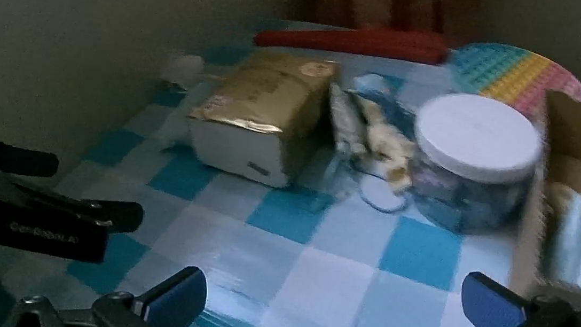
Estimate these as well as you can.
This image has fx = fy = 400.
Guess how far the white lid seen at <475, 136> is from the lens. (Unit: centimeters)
Approximately 27.5 centimeters.

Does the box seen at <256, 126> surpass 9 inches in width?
nope

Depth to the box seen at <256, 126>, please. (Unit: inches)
The camera is 11.8 inches from the box seen at <256, 126>.

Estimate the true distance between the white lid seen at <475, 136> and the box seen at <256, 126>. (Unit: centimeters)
The distance is about 16.4 centimeters.

